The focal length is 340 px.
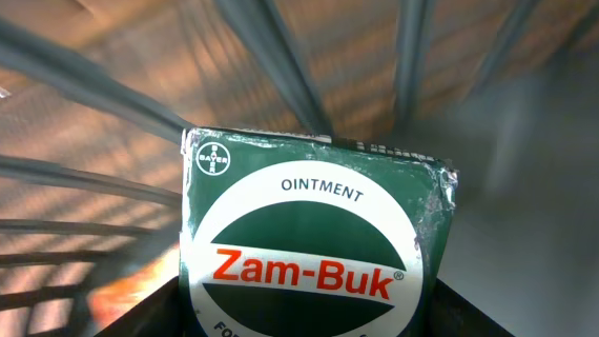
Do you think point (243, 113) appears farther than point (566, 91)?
No

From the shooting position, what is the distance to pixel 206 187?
7.2cm

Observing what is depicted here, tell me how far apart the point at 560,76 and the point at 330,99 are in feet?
0.382

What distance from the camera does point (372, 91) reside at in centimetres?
10.8

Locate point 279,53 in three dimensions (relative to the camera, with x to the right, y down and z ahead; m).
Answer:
(-0.004, -0.025, 0.074)

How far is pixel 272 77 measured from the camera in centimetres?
8.2

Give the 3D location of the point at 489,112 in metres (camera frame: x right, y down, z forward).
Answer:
(0.085, -0.025, 0.154)

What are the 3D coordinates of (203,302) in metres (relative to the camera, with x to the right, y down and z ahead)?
(-0.021, 0.030, 0.075)

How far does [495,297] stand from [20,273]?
0.211 metres

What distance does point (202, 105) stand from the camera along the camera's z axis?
3.31 inches

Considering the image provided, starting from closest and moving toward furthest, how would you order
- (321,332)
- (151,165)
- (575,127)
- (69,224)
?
1. (321,332)
2. (151,165)
3. (69,224)
4. (575,127)

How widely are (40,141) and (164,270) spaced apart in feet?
0.321

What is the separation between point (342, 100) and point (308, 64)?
0.027 metres

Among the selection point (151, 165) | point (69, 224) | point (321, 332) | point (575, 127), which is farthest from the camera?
point (575, 127)

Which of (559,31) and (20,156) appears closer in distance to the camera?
(20,156)

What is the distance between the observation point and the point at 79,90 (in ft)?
0.210

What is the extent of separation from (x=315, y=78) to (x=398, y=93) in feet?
0.131

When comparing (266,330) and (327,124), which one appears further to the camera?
(327,124)

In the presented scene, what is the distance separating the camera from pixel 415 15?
78 mm

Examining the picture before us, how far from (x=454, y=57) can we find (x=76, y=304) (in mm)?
217

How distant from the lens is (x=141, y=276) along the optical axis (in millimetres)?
160

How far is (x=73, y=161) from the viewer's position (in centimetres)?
8.7

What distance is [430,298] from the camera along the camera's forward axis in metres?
0.076
